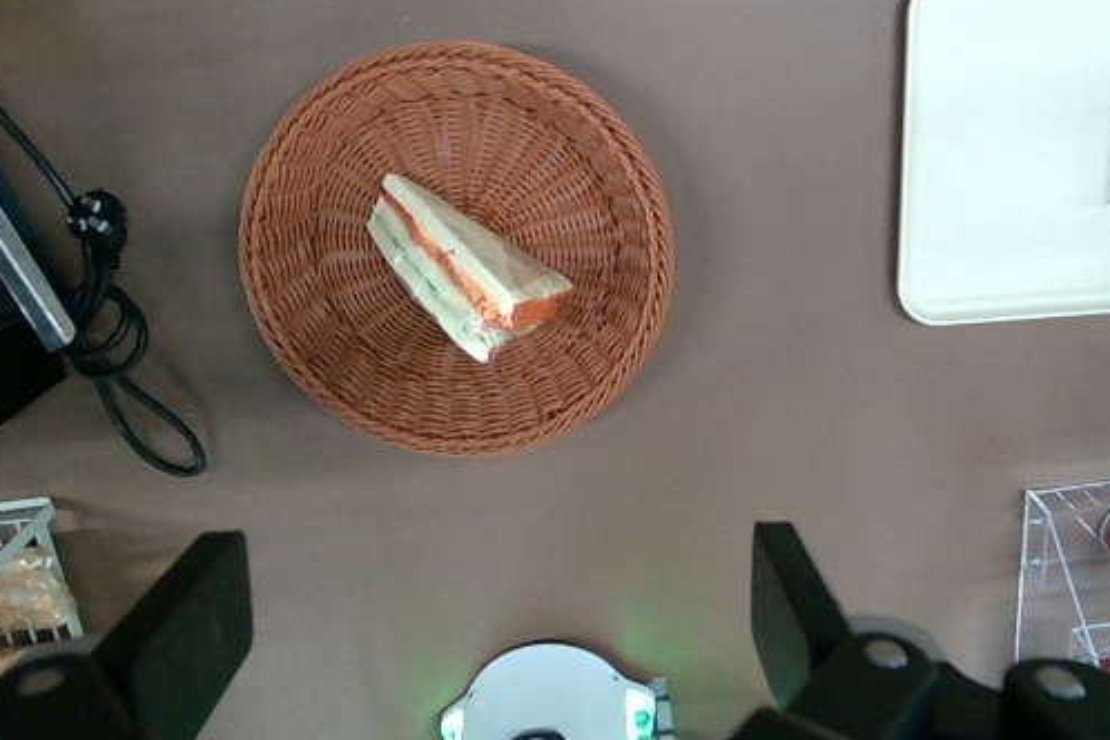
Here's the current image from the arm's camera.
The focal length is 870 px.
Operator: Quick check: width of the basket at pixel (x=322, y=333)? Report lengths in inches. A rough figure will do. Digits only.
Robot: 12
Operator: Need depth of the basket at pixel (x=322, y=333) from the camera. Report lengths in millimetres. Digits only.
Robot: 629
